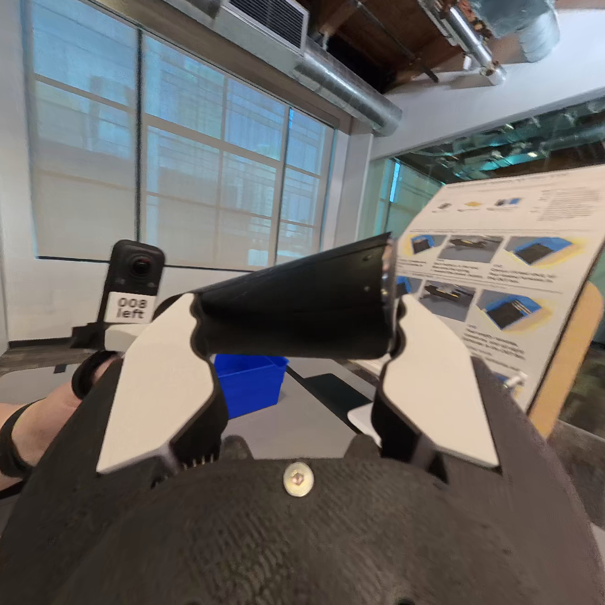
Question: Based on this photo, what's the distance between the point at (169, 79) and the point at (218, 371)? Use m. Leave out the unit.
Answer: 3.04

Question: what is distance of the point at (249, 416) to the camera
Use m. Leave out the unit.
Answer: 0.50

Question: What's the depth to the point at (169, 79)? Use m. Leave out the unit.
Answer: 2.39

